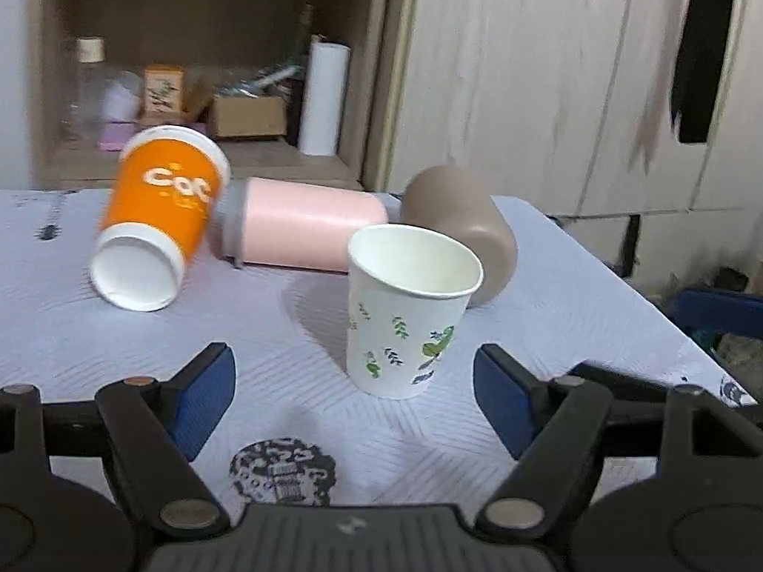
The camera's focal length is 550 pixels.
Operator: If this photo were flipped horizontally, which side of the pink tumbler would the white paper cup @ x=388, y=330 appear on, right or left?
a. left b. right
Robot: a
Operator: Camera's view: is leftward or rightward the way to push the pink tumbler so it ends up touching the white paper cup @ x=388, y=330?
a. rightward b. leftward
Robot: a
